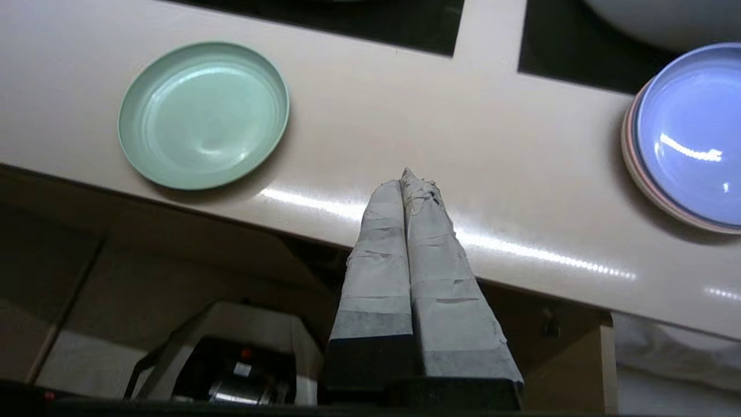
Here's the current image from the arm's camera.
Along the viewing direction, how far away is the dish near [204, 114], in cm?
43.8 centimetres
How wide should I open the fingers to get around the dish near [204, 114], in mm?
192 millimetres
